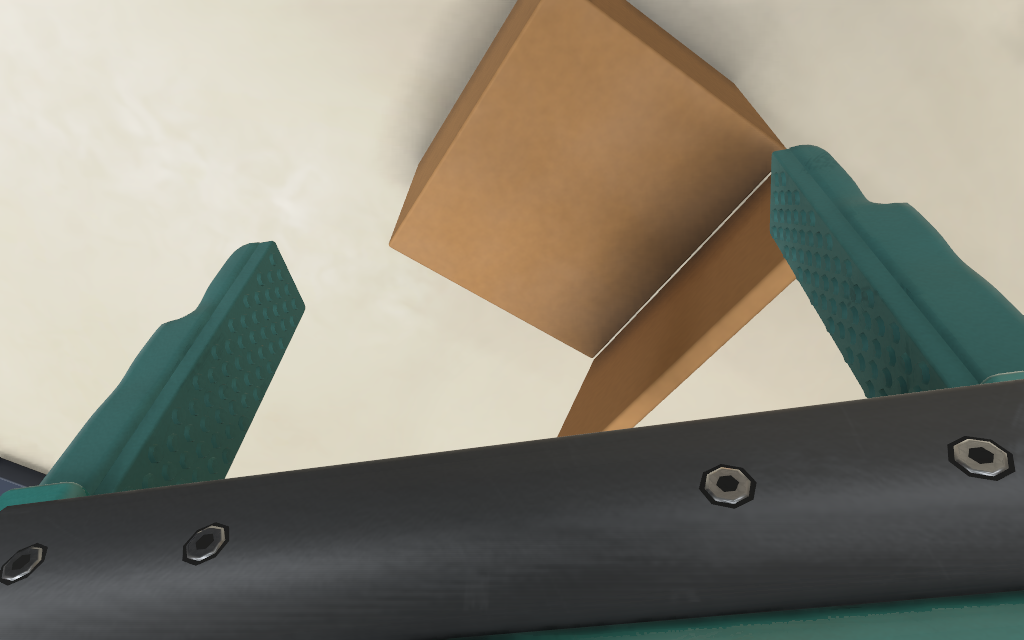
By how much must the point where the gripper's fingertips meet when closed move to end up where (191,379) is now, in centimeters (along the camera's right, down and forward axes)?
(-5.8, 3.0, -3.6)

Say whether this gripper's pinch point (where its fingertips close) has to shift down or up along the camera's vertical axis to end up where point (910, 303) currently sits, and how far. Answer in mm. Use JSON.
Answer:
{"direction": "down", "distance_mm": 17}

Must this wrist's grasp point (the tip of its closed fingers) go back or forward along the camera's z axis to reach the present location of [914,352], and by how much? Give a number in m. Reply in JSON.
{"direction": "back", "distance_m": 0.065}

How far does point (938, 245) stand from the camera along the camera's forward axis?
0.329 feet

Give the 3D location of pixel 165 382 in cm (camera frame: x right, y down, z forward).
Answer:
(-6.0, 1.1, 11.4)

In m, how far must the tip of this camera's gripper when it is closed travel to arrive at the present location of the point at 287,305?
0.056

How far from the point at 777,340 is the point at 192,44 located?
19.63 inches

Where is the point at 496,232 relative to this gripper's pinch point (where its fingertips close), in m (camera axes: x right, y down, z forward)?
(-0.010, -0.031, 0.227)

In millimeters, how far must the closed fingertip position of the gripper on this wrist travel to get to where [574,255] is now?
237

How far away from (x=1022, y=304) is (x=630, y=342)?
393mm

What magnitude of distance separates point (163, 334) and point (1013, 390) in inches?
5.14

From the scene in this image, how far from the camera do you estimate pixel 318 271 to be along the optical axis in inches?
21.27

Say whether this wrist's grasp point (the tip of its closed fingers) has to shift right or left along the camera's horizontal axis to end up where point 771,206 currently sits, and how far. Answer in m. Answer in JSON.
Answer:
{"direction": "right", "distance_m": 0.055}

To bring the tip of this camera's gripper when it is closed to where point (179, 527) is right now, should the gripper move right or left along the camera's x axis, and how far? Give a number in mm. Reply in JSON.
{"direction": "left", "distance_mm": 36}

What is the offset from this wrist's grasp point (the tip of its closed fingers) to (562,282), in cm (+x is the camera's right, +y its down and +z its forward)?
(2.9, -0.3, 24.5)

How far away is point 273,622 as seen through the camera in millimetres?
57

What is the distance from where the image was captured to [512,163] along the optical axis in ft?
1.161

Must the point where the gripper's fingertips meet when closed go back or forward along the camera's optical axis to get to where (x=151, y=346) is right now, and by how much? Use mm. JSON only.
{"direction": "back", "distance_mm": 28}

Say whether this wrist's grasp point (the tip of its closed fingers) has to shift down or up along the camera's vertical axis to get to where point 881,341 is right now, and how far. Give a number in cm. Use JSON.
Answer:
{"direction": "down", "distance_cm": 2.2}

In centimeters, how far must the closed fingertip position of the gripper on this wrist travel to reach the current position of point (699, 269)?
20.7
